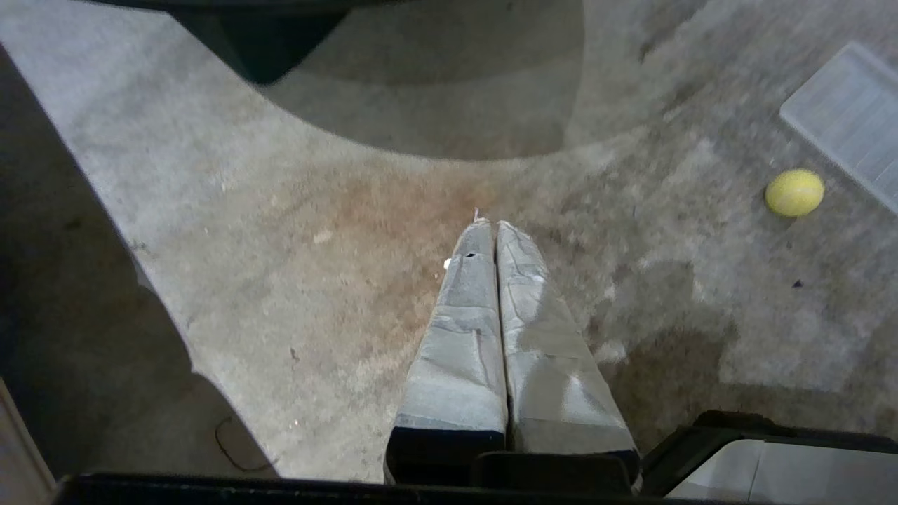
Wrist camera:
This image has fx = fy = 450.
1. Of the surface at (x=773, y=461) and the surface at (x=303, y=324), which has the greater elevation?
The surface at (x=773, y=461)
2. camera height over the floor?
63.6 cm
